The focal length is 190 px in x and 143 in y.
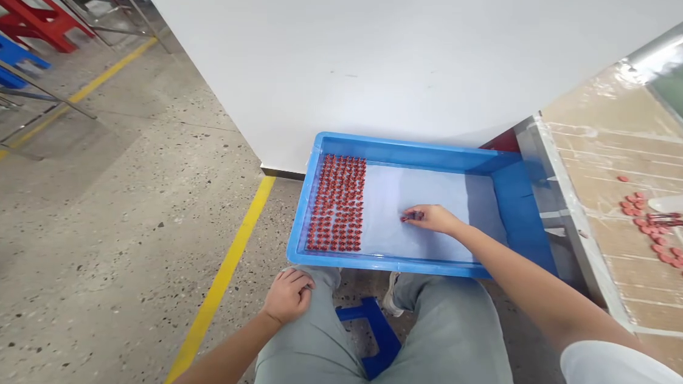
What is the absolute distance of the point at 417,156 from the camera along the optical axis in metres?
0.587

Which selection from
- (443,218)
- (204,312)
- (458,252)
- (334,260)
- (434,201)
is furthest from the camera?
(204,312)

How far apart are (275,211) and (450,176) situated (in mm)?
852

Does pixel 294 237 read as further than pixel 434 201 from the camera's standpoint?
No

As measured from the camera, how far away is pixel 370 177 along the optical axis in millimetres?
583

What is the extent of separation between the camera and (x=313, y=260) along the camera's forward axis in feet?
1.199

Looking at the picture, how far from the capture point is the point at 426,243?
52.5 cm

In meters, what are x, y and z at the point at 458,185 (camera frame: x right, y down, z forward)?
(0.371, -0.026, 0.609)

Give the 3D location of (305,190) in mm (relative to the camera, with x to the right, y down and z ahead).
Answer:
(-83, -5, 434)

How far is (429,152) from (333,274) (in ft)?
2.341

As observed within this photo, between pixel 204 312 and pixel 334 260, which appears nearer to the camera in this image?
pixel 334 260

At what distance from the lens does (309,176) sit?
0.449 metres

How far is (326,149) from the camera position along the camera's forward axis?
1.873 ft

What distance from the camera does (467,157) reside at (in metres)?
0.571

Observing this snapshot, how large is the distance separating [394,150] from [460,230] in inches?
13.07

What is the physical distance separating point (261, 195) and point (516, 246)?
109.6cm

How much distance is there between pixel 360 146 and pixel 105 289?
59.09 inches

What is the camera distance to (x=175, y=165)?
1.157m

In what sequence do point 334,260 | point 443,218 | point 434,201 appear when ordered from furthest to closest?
point 434,201 > point 443,218 > point 334,260

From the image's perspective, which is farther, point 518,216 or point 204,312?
point 204,312

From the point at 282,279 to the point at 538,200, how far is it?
1.979ft

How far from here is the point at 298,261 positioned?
36.2 cm

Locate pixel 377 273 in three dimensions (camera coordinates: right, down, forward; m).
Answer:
(0.175, 0.532, 0.949)
